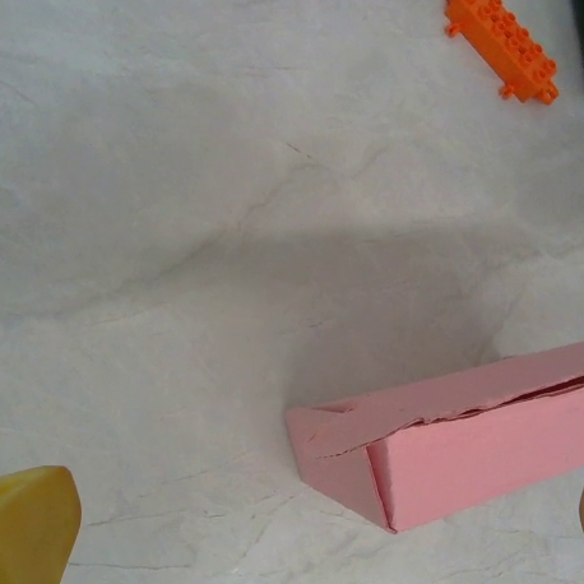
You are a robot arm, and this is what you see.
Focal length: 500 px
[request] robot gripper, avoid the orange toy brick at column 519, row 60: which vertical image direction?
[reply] down
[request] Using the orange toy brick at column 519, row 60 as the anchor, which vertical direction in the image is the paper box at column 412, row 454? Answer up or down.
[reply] down
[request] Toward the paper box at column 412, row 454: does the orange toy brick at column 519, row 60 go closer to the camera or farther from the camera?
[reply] closer
